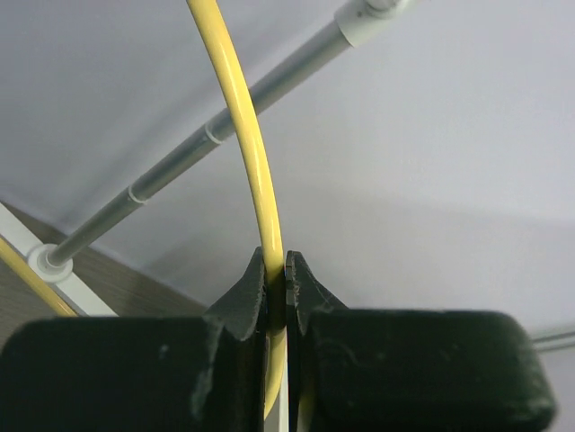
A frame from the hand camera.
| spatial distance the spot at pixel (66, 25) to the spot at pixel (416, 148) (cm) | 37.7 |
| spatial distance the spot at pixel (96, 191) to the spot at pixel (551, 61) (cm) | 55.2 |
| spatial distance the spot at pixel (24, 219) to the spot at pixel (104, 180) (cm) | 15.1 |
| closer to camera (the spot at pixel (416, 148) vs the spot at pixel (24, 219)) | spot at pixel (416, 148) |
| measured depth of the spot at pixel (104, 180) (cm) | 47.2 |
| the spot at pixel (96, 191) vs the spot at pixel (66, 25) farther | spot at pixel (96, 191) |
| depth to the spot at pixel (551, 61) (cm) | 33.1 |
